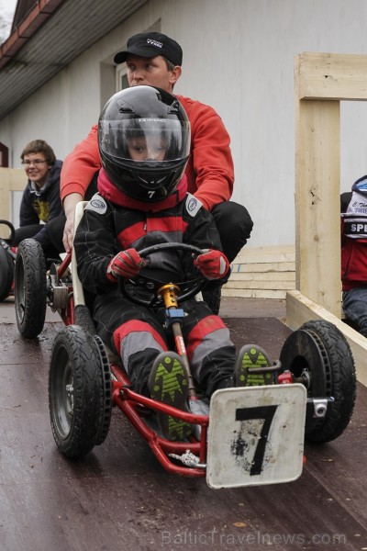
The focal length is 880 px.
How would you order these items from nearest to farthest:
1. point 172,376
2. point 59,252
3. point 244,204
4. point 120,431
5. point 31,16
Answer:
1. point 172,376
2. point 120,431
3. point 59,252
4. point 244,204
5. point 31,16

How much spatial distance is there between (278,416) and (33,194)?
5231 mm

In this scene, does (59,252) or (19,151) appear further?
(19,151)

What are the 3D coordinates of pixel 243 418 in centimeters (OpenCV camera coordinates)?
(18, 44, 270)

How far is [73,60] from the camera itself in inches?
538

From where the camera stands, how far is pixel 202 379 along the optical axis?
10.7 ft

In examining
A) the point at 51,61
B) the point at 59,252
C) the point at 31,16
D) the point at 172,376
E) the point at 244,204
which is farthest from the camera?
the point at 51,61

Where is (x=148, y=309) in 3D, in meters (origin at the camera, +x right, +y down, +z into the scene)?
(-0.14, 0.14, 3.53)

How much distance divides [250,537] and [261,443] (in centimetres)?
28

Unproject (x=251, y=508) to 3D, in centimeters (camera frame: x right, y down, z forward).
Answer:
(22, 75, 286)

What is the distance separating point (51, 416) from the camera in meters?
3.27

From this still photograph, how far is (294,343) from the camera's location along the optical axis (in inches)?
133

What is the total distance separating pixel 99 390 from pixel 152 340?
372 millimetres

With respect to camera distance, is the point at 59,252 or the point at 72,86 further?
the point at 72,86

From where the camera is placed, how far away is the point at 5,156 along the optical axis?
1894 centimetres

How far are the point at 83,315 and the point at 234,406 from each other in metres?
1.17

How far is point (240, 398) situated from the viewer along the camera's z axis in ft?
8.80

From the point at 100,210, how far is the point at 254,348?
42.9 inches

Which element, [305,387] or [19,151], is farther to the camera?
[19,151]

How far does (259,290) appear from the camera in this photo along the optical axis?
7965 millimetres

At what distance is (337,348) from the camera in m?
3.20

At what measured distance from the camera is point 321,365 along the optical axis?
3170mm

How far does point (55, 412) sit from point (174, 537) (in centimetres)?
83
